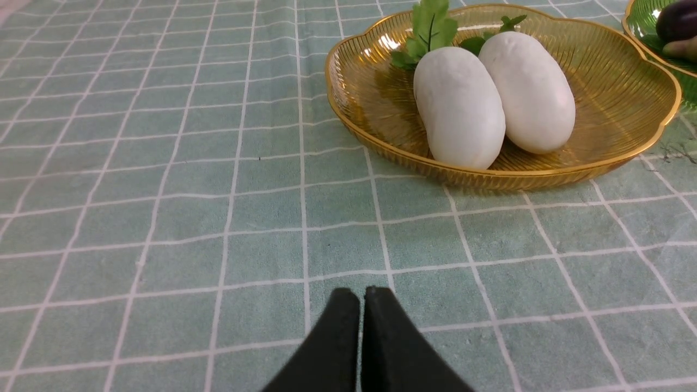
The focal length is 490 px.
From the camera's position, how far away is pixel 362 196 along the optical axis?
0.33 metres

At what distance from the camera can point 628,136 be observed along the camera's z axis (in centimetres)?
35.3

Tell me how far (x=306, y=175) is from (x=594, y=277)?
7.46 inches

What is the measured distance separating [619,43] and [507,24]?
9.1 centimetres

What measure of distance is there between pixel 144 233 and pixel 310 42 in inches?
11.03

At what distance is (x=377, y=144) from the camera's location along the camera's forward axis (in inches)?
12.31

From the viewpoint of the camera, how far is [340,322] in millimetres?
96

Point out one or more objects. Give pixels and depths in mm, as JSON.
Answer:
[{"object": "amber plate", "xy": [615, 70], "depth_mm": 392}]

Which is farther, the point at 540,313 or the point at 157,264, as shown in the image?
the point at 157,264

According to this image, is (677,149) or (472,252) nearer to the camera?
(472,252)

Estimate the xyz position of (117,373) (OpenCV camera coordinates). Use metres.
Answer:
(-0.112, 0.083, 0.239)

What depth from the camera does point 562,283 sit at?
26.7 cm

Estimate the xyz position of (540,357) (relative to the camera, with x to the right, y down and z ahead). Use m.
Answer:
(0.091, 0.074, 0.236)

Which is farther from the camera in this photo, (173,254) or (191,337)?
(173,254)

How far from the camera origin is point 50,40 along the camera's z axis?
526 millimetres

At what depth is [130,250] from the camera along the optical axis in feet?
0.98

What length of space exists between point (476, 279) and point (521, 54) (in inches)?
6.73

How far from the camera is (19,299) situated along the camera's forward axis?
0.27 meters
